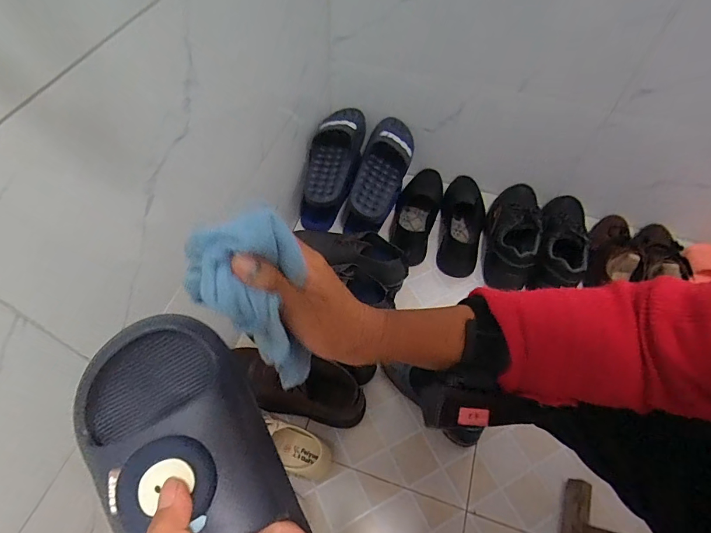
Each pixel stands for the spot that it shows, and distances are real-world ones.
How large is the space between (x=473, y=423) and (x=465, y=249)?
652 millimetres

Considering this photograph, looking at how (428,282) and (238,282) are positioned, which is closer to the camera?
(238,282)

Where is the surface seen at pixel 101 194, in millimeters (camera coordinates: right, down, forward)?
(-270, -76, 412)

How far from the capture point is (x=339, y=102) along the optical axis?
1128mm

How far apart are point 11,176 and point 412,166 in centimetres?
91.3

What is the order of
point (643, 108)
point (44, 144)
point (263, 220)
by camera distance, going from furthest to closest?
point (643, 108), point (44, 144), point (263, 220)

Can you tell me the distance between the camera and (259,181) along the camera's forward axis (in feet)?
3.238

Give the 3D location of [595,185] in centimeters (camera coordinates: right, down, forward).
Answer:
(59.6, -20.1, 101.0)

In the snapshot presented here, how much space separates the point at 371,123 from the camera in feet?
3.631

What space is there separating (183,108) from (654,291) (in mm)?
498

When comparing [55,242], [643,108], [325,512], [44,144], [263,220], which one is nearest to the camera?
[263,220]

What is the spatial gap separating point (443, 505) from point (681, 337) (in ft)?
1.827

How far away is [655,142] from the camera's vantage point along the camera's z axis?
876 millimetres

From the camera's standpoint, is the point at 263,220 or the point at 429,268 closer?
the point at 263,220

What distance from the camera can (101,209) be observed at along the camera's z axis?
415mm

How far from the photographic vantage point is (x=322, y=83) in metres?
1.086

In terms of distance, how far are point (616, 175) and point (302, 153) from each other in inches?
29.68

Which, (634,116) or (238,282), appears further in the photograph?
(634,116)

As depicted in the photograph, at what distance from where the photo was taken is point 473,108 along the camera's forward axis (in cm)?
93.8

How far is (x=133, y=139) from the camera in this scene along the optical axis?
0.419m

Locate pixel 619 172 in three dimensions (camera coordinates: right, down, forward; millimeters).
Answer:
(623, -224, 964)

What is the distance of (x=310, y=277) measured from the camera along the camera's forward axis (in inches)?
9.86

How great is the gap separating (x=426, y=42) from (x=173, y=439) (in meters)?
0.946
